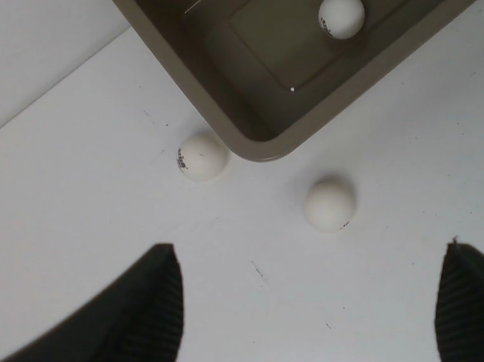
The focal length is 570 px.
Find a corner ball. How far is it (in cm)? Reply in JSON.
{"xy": [202, 157], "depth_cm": 45.9}
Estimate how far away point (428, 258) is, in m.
0.450
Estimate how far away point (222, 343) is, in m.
0.457
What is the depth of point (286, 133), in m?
0.396
